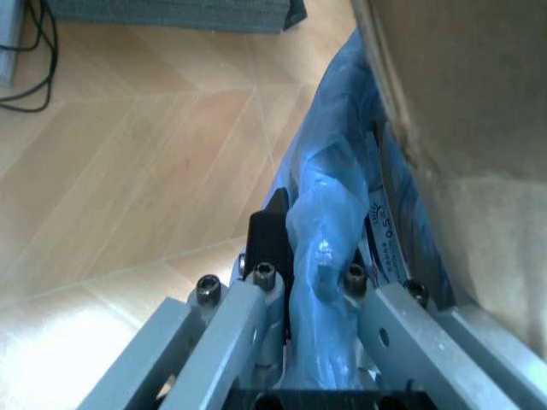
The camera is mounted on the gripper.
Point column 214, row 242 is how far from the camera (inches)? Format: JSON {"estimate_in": 32}
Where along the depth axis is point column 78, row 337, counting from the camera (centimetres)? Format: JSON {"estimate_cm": 64}
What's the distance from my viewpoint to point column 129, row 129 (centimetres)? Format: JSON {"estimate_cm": 78}
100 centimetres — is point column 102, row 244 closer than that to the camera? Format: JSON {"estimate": true}
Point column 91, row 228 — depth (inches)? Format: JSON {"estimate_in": 27}
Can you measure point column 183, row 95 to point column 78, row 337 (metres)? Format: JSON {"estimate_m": 0.57}
